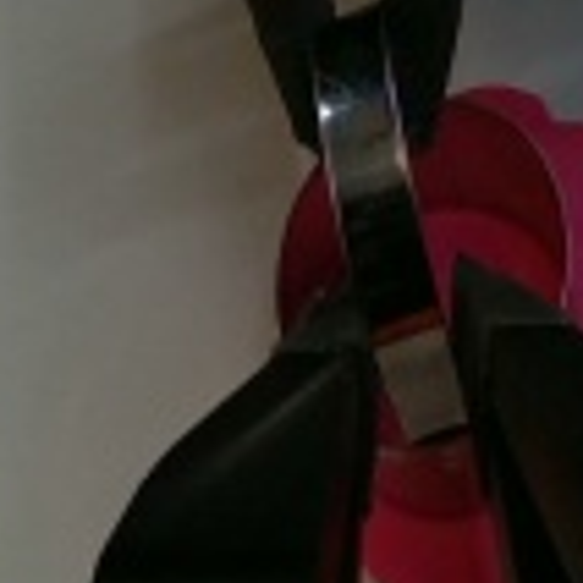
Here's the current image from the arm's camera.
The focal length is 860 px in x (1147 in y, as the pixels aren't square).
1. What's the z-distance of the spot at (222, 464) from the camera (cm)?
8.9cm or so.
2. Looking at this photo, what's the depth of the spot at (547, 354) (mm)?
105mm or so.
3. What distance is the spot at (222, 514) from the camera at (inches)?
Close to 3.2in.
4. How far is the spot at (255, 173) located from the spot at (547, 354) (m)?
Approximately 0.142m.
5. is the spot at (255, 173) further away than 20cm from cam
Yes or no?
yes
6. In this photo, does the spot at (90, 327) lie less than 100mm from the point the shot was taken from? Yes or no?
no
